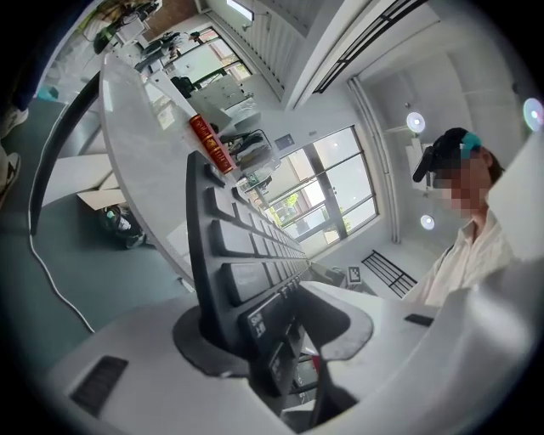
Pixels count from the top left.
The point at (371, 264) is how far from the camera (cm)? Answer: 347.6
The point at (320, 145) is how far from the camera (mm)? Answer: 2792
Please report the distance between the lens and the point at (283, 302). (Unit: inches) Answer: 3.4
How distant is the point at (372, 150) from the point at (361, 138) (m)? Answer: 0.477
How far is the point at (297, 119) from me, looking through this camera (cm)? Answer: 248.8
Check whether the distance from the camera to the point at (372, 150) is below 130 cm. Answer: no
